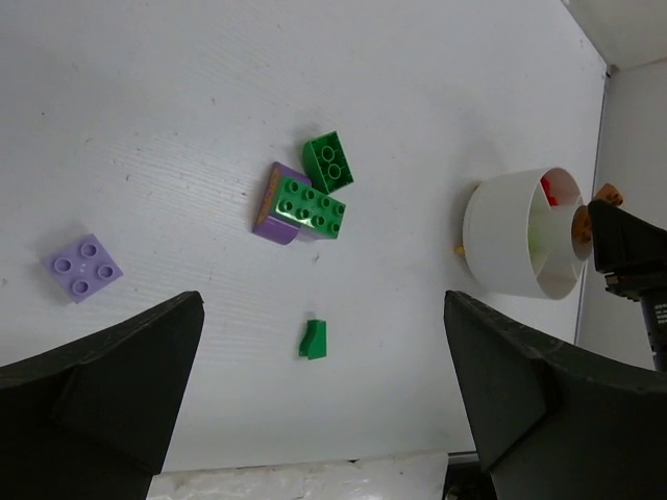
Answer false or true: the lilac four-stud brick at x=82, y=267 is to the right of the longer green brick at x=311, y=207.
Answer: false
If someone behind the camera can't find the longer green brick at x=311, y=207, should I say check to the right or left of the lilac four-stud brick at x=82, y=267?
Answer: right
